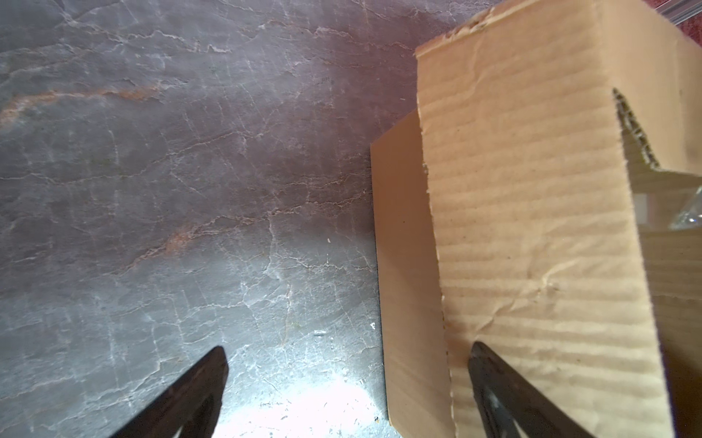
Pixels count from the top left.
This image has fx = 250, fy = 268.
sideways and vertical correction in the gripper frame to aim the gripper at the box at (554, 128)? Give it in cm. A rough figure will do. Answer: right: 7 cm; up: 8 cm
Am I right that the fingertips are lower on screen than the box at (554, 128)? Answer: yes
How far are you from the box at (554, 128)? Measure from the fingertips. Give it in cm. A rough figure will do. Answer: 11 cm
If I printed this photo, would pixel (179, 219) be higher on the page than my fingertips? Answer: yes
